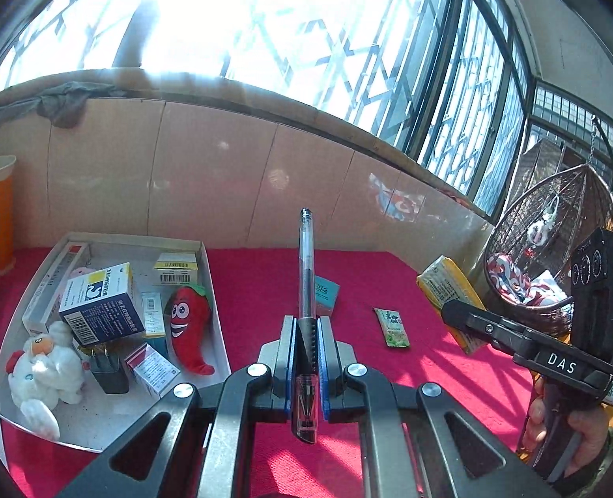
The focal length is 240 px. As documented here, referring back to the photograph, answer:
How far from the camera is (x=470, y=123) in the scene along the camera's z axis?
1115 millimetres

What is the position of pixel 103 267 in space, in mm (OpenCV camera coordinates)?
(-306, 24, 272)

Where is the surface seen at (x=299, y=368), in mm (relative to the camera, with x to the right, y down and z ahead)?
(-3, 53, 100)

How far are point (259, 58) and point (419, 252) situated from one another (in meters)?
0.900

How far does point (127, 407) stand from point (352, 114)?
2.876 feet

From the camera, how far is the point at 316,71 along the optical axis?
1.865ft

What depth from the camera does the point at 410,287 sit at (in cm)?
54.8

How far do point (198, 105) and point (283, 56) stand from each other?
1.202 ft

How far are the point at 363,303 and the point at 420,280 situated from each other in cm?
28.1

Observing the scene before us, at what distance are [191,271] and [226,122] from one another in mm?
244

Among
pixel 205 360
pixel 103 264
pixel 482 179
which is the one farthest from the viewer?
pixel 482 179

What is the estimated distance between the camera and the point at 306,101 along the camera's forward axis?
607mm

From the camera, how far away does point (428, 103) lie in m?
0.673

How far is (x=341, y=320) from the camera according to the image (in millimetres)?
366

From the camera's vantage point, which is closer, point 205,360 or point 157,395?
point 157,395

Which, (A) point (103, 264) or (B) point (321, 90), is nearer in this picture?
(A) point (103, 264)

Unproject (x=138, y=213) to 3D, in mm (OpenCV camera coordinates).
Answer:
(-274, -62, 327)

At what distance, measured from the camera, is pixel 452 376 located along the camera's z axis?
0.993ft

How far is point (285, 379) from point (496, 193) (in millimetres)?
2355

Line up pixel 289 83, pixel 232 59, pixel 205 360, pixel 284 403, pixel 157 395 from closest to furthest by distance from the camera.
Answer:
1. pixel 284 403
2. pixel 157 395
3. pixel 205 360
4. pixel 232 59
5. pixel 289 83

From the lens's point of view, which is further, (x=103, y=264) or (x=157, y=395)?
(x=103, y=264)

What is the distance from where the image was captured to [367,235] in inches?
26.59

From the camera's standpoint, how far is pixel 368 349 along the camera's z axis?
324 millimetres
